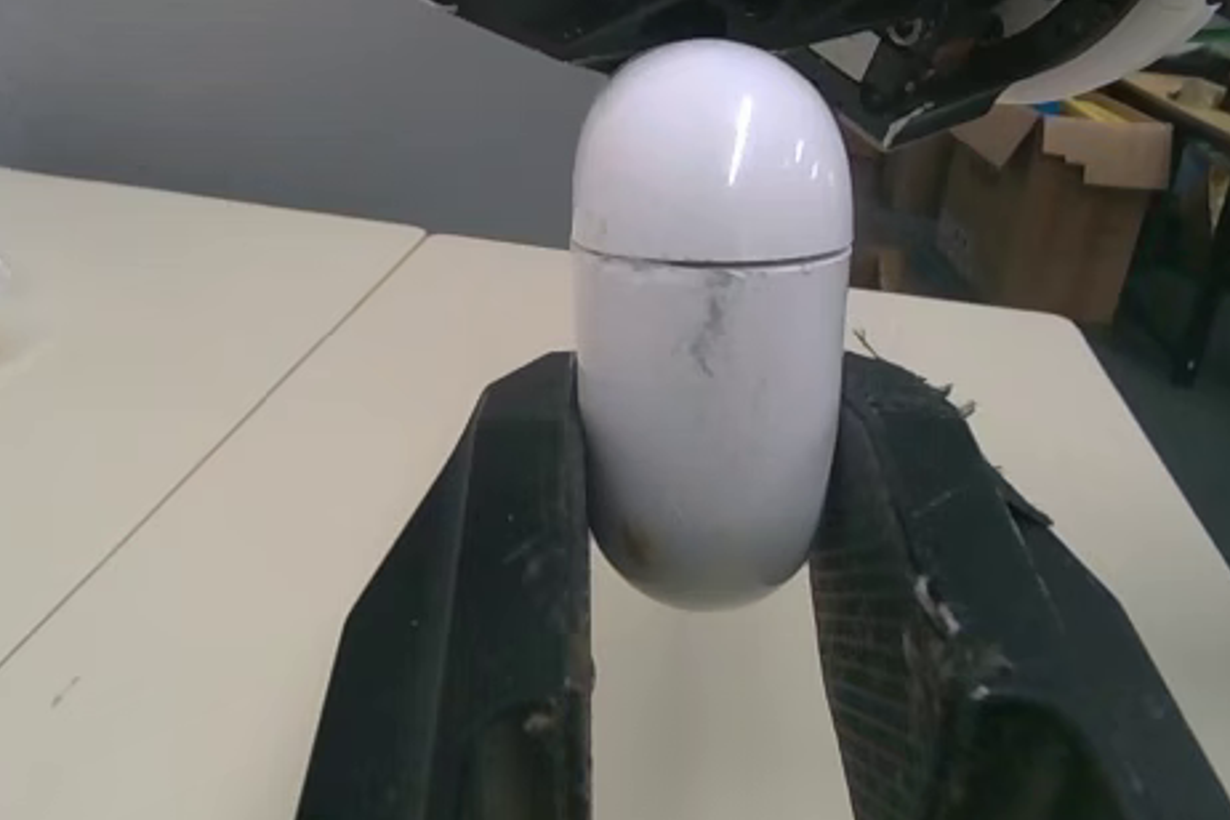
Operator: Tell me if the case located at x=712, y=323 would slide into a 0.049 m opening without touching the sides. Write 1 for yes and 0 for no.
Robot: 1
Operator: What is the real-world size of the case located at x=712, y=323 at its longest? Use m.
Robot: 0.043 m
